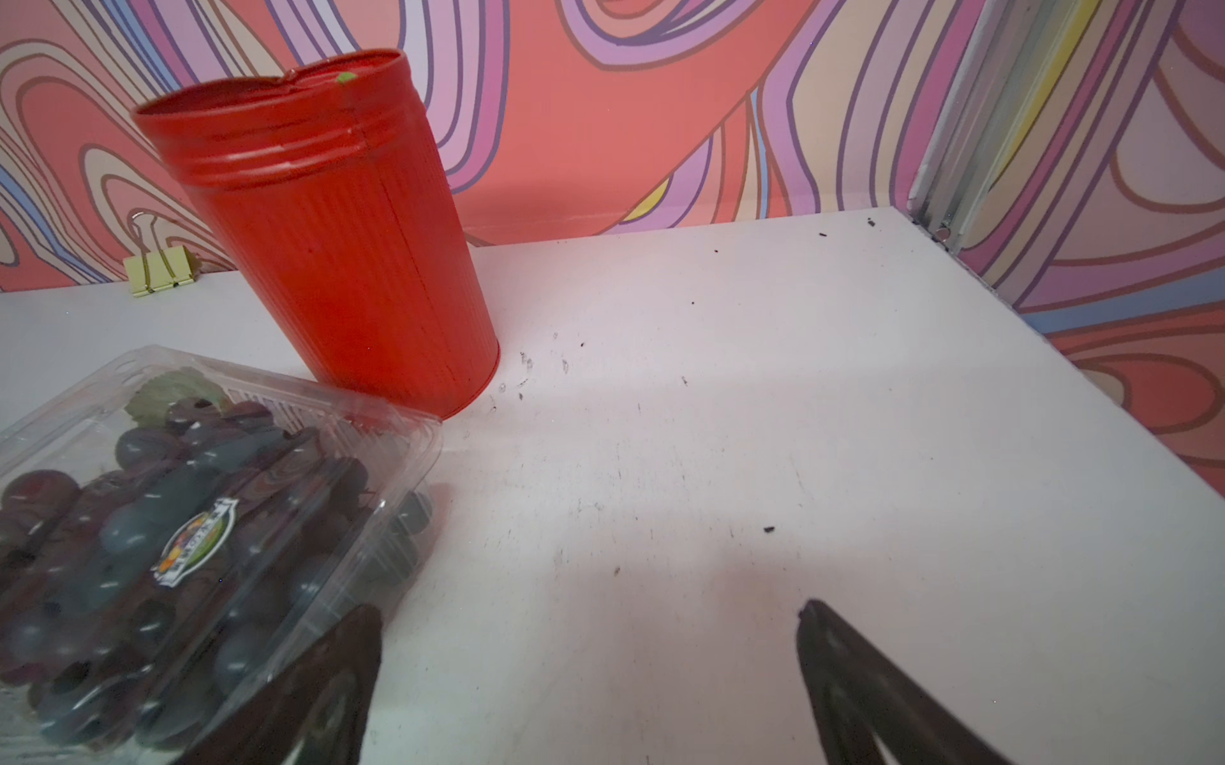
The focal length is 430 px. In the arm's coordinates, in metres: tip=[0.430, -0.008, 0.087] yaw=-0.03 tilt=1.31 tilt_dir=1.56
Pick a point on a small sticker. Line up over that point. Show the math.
Small sticker: pixel (195, 542)
Going straight down, the gripper lands at: (610, 720)
Gap right in the picture ≈ -0.123 m
Gap up in the picture ≈ 0.028 m
Picture right, in the arm's axes = (cos(yaw), sin(yaw)) = (cos(-0.03), sin(-0.03)) = (1.000, -0.030)
Picture up, in the arm's axes = (-sin(yaw), cos(yaw)) = (0.030, 1.000)
Move = gap right × picture right + gap up × picture up = -0.123 × (1.000, -0.030) + 0.028 × (0.030, 1.000) = (-0.122, 0.032) m
Goal = tip + move = (0.430, -0.008) + (-0.122, 0.032) = (0.308, 0.024) m
Distance to move = √((-0.122)² + 0.032²) = 0.126 m
Lined up before moving (within 0.02 m)? 0.126 ≥ 0.02, so no
